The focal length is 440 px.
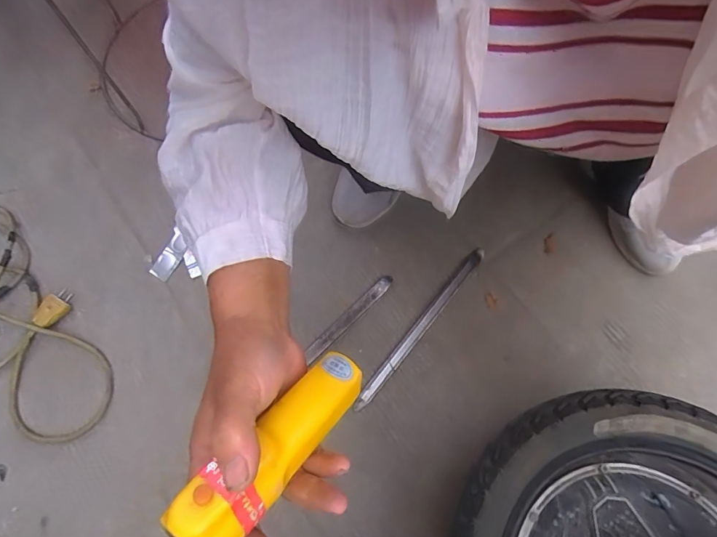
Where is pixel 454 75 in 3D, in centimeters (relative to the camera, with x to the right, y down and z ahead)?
(5.2, -10.6, 24.1)

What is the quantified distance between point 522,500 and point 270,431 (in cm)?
27.6

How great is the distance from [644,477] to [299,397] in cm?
34.9

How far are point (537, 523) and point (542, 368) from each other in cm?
25.2

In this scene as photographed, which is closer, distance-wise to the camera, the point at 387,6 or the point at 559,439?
the point at 387,6

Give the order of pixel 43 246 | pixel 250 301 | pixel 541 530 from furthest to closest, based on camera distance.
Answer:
pixel 43 246 → pixel 541 530 → pixel 250 301

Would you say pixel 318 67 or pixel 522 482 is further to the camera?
pixel 522 482

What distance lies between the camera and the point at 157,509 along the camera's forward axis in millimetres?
563

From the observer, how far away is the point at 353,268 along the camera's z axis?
651 millimetres

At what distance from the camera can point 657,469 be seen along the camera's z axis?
0.415m

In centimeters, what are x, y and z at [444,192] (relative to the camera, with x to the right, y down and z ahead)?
(6.3, -5.5, 31.7)

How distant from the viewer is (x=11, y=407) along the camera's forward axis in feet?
2.006

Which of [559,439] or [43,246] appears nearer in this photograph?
[559,439]

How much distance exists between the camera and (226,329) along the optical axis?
0.954 feet

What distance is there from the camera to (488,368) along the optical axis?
1.967 feet

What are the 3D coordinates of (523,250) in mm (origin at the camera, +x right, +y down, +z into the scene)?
(249, -27, 659)

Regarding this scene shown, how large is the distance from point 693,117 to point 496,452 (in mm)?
326

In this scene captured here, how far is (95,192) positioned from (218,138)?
0.528m

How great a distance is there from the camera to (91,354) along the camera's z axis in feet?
2.023

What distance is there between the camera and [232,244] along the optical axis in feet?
1.014

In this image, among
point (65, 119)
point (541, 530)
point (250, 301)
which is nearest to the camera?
point (250, 301)

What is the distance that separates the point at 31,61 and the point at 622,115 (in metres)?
0.969

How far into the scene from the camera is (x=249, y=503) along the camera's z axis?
0.743ft
